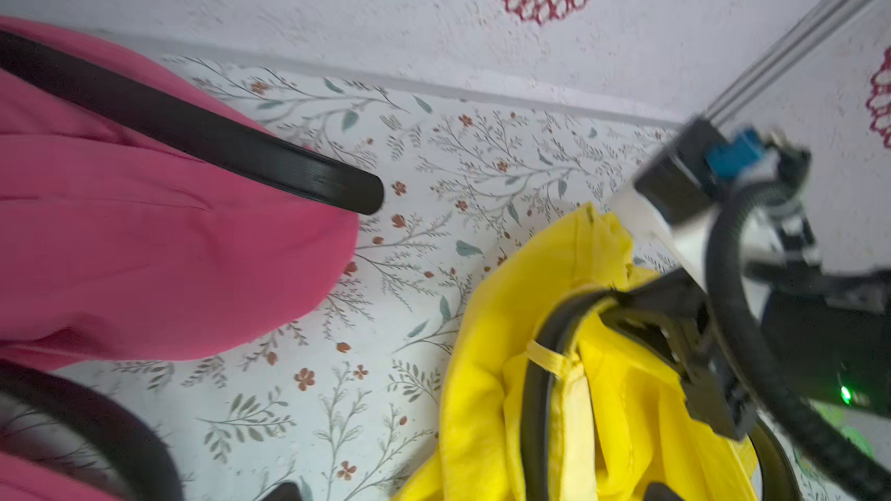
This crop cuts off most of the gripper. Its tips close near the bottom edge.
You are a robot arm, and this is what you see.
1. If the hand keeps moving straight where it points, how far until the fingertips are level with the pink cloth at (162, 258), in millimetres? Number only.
151
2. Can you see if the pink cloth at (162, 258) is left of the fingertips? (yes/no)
yes
